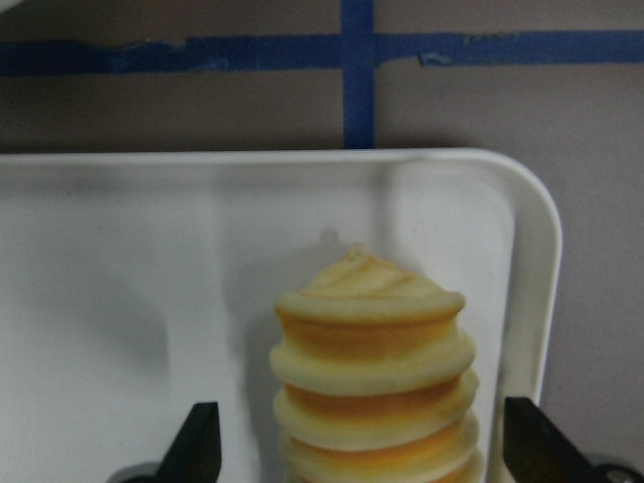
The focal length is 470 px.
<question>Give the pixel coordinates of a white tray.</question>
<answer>121,253</answer>
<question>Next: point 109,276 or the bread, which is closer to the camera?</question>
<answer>The bread</answer>
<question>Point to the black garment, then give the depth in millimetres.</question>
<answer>No black garment in view, so I can't say.</answer>
